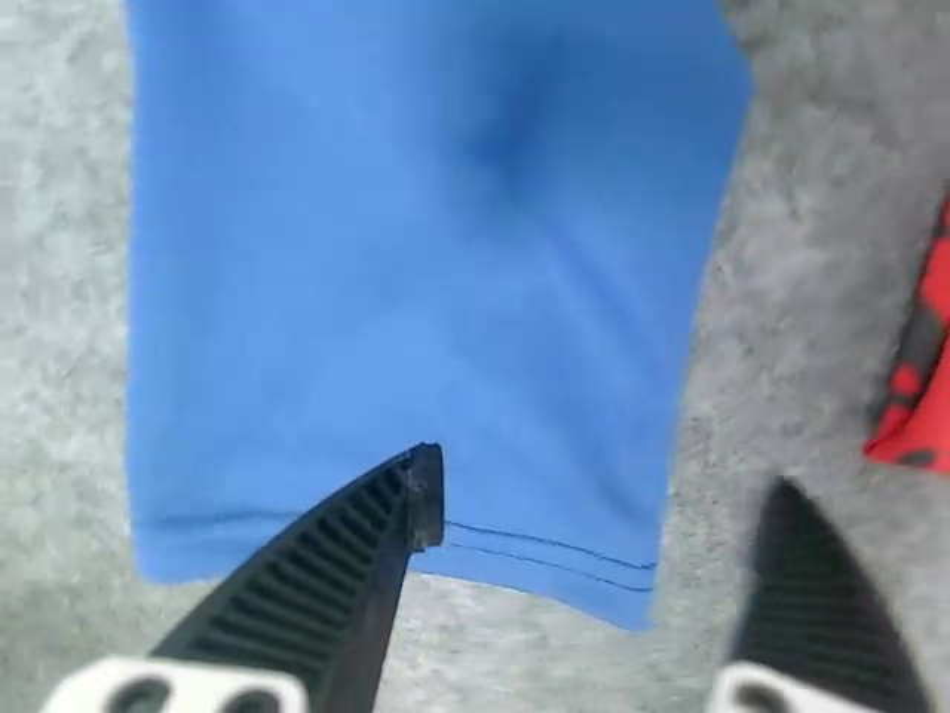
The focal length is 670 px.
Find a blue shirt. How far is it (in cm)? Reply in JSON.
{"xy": [429, 223], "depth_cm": 18.6}
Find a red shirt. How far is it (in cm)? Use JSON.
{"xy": [912, 373], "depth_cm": 18.5}
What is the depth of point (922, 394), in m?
0.182
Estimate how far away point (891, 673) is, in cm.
7.7
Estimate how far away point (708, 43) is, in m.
0.166
